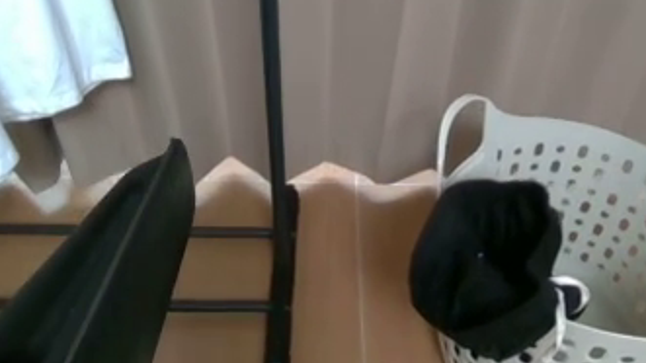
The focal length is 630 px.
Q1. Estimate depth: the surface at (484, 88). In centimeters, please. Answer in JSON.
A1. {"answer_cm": 109.6}

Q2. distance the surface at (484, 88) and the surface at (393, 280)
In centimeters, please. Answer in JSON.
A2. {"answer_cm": 37.2}

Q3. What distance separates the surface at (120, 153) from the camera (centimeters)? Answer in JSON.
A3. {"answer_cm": 122.9}

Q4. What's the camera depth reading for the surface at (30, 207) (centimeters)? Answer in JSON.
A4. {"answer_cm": 125.0}

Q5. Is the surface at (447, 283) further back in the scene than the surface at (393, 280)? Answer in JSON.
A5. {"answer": false}

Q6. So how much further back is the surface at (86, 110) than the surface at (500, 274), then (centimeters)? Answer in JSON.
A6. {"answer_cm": 42.8}

